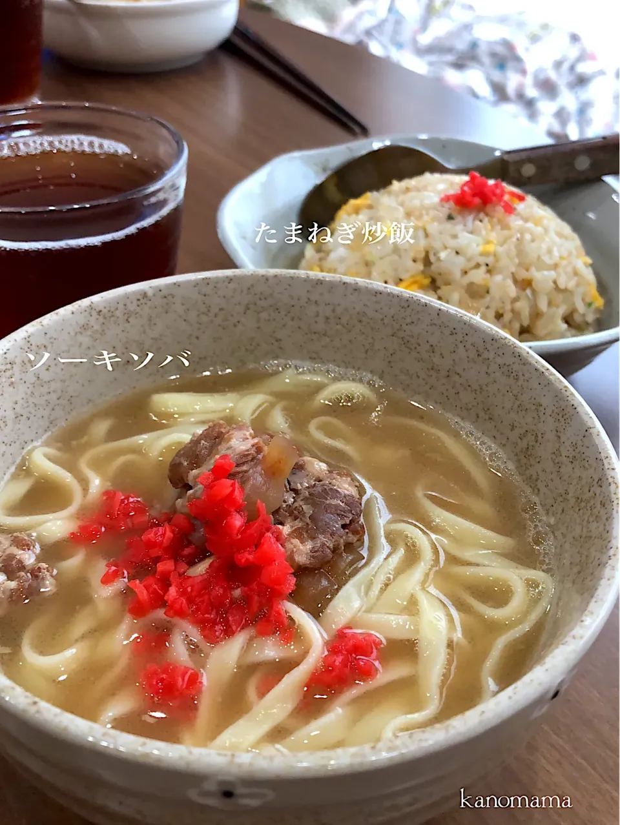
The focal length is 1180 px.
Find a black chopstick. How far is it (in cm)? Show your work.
Location: (290, 76)
Edges: (233, 33), (368, 133)
Apparent size = sqrt((368 - 233)^2 + (133 - 33)^2) = 168 px
Real size: about 10.5 cm
Depth = focal length * real size / apparent size = 1180 * 10.5 / 168 = 73.8 cm
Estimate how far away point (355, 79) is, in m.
0.741
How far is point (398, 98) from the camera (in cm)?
72.2
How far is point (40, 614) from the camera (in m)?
0.428
